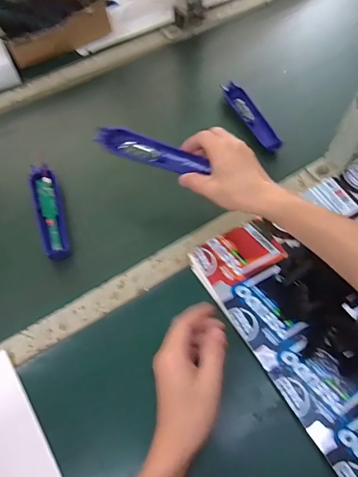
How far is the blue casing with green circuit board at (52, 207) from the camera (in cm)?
54.6
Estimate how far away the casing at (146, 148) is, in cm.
50.2
